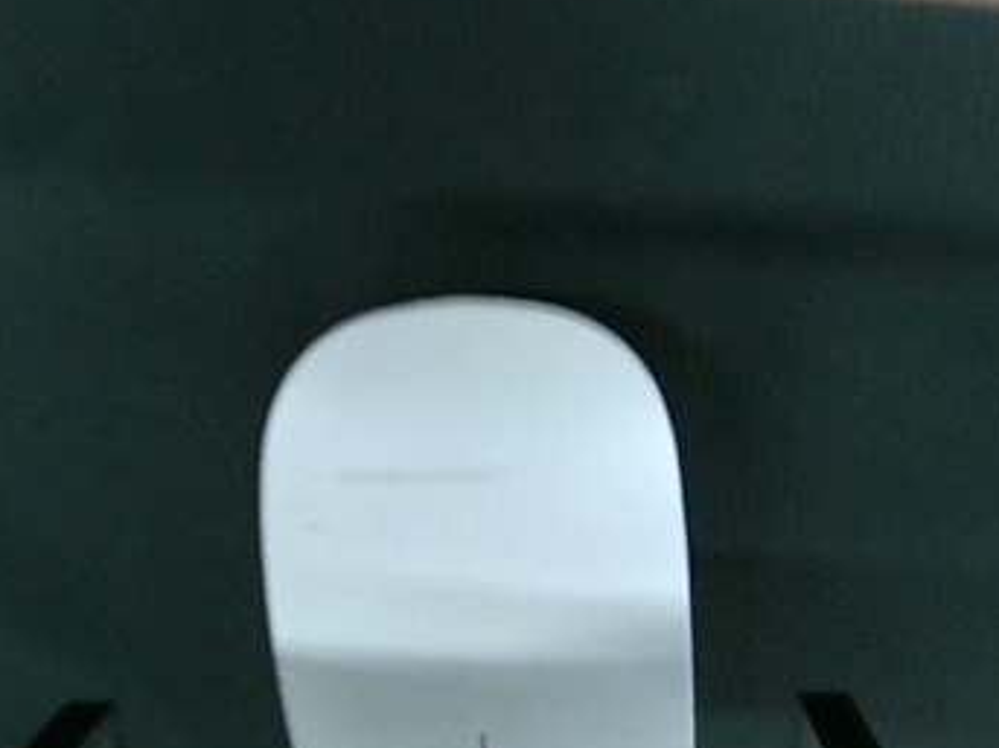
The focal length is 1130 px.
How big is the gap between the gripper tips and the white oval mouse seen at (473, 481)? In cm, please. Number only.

3.9

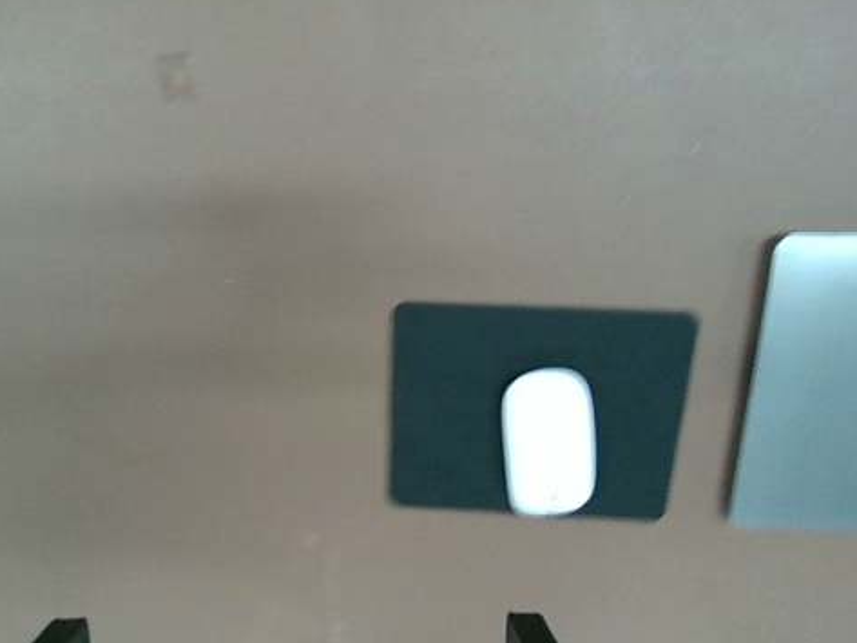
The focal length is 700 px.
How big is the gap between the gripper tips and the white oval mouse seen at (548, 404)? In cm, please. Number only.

36.3

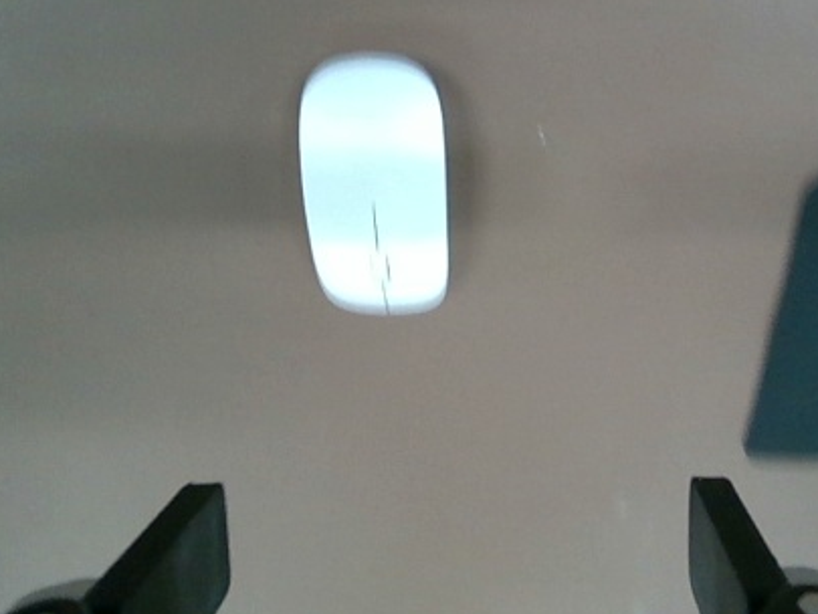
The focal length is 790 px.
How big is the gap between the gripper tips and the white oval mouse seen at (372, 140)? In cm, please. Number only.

18.2

